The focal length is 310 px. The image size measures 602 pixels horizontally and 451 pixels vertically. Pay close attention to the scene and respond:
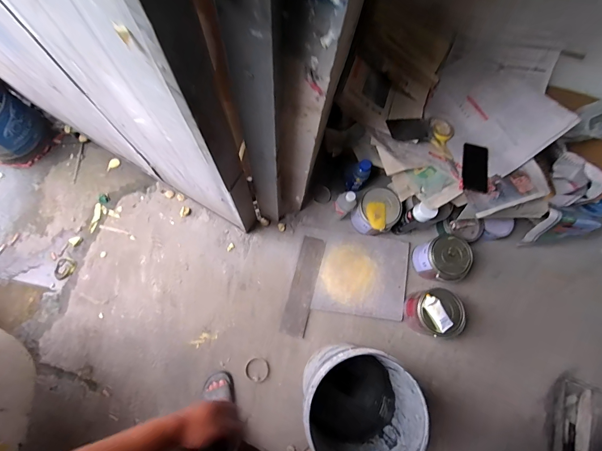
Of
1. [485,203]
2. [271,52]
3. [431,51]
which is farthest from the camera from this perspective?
[431,51]

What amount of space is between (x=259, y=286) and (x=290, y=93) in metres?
0.788

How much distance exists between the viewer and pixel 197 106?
531 mm

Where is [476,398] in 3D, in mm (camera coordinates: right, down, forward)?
(645, 636, 1158)

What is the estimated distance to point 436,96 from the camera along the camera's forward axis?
1.107 meters

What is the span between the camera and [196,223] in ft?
4.249

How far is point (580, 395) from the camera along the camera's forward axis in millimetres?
1203

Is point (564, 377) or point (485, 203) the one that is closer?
point (485, 203)

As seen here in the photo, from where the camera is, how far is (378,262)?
1.213m

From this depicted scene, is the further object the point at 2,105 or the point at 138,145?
the point at 2,105

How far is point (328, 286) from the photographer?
1.187 metres

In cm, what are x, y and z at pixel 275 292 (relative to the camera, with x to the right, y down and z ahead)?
(-9.6, 25.5, 120.3)

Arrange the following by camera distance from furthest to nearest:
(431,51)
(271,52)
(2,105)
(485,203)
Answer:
(2,105)
(431,51)
(485,203)
(271,52)

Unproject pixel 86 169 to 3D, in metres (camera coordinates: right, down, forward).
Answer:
(-0.965, -0.252, 1.413)

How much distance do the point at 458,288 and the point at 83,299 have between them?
1483 mm

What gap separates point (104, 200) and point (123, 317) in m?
0.528

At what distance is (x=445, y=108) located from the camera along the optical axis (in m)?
1.088

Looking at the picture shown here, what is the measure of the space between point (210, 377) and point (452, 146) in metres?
1.147

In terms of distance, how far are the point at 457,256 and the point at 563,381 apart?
0.675 meters

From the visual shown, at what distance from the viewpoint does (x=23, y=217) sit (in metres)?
1.330

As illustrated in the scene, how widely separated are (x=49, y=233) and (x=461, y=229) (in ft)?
5.544

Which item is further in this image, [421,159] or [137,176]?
[137,176]

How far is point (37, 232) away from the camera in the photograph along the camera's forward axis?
1329 mm
